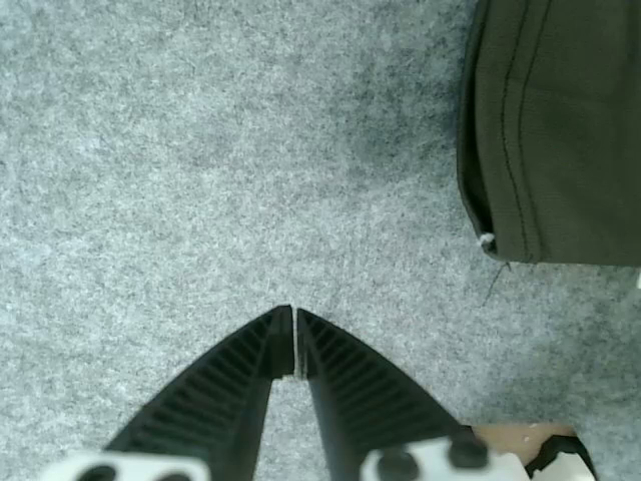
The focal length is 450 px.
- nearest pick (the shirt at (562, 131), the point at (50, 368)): shirt at (562, 131)
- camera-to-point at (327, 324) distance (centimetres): 12.5
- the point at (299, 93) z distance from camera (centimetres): 17.2
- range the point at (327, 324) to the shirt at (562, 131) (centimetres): 12.0
